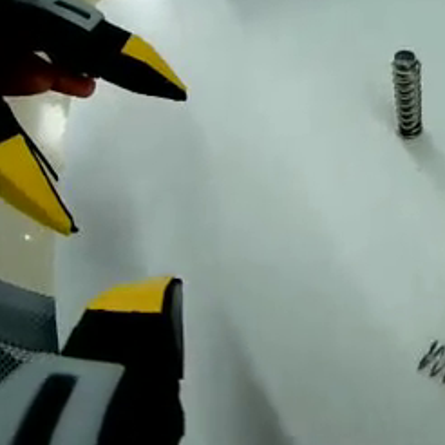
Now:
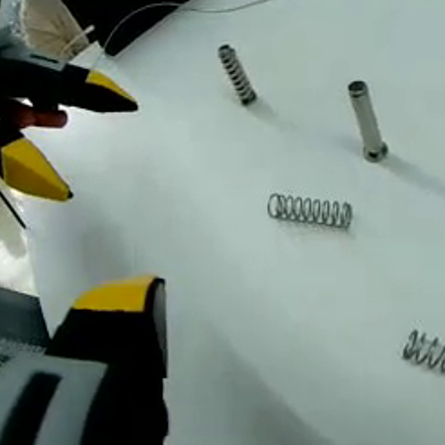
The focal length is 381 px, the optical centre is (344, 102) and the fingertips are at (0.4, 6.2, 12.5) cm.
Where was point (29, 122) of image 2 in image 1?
[47, 85]
